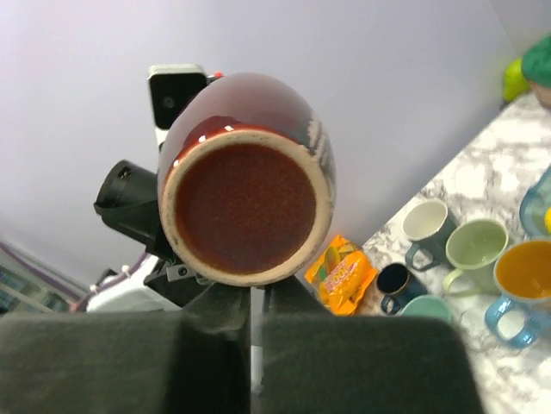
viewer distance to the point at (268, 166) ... 8.1 centimetres
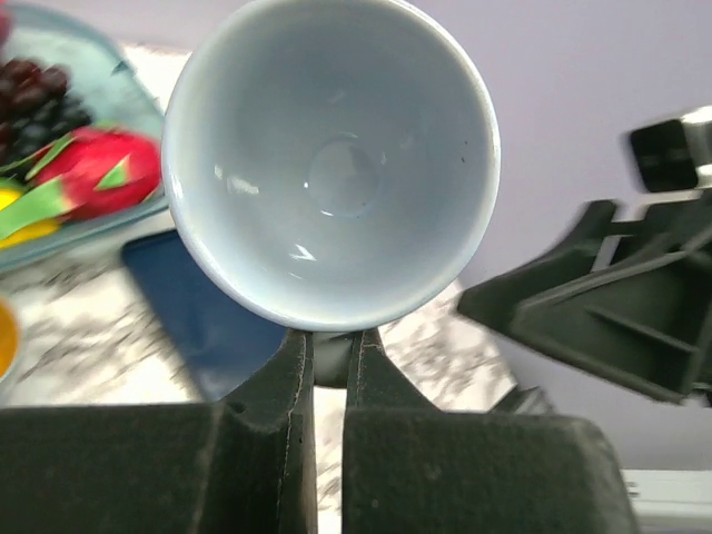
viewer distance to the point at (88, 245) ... 44.4 centimetres
